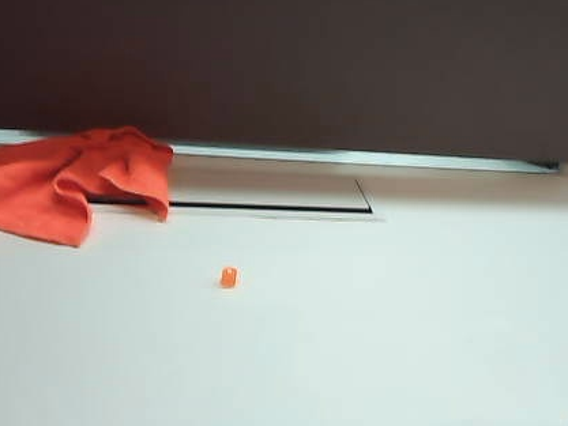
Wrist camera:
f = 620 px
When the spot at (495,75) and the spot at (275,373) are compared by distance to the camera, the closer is the spot at (275,373).
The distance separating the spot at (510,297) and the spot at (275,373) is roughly 24 cm.
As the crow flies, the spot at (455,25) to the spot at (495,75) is 8 cm.
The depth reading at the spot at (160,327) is 47 cm.
